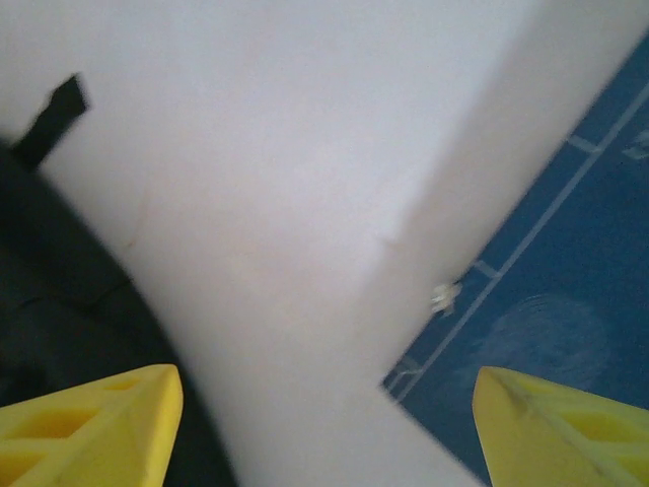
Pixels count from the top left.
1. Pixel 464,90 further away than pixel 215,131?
no
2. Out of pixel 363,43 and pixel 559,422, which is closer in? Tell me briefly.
The closer one is pixel 559,422.
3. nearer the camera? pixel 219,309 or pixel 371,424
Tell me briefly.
Pixel 371,424 sits closer.
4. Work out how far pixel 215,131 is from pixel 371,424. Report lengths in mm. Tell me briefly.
It comes to 164 millimeters.
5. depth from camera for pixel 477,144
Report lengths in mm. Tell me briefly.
Its depth is about 145 millimeters.
